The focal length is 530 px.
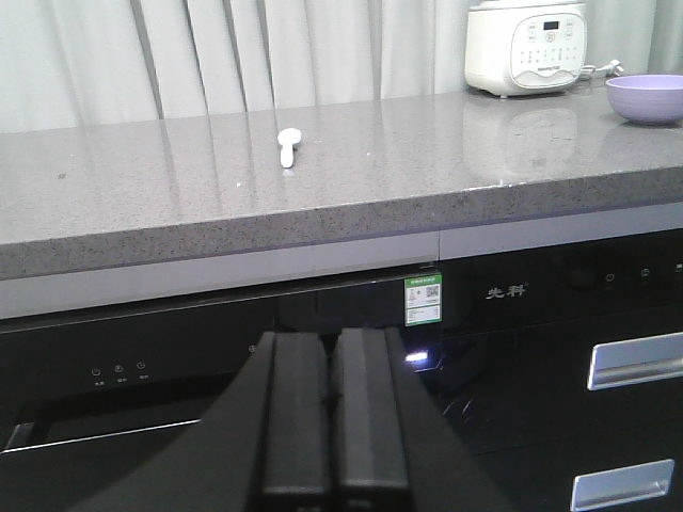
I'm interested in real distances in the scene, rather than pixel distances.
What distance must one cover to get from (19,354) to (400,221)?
0.439 meters

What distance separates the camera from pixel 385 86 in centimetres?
115.5

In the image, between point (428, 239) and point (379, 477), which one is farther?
point (428, 239)

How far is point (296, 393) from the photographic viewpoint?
0.095 meters

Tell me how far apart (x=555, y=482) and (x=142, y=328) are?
638 mm

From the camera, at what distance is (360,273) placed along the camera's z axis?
24.10 inches

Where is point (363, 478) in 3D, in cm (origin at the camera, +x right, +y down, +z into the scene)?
(0.5, 3.4, 7.5)

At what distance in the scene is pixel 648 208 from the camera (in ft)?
2.055

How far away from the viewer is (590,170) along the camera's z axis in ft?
1.986

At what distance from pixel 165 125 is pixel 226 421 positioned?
1046mm

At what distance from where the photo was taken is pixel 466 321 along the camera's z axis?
65.4cm

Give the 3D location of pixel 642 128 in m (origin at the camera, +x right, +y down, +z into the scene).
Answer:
(0.445, -0.150, 0.749)

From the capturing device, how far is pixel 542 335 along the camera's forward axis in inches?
26.80

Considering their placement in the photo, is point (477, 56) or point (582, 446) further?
point (477, 56)

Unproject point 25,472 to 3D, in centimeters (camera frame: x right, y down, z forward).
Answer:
(-35.7, 28.1, 62.7)

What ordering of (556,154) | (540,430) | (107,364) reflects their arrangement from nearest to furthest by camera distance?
(107,364) → (556,154) → (540,430)

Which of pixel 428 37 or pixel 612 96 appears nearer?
pixel 612 96

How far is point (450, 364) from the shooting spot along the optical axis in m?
0.674

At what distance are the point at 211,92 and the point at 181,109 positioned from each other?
0.074m

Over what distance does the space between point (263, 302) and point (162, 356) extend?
13.0 centimetres

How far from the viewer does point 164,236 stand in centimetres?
55.6

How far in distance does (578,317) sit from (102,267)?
0.577m

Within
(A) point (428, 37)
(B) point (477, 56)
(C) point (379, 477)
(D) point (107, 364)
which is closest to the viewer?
(C) point (379, 477)
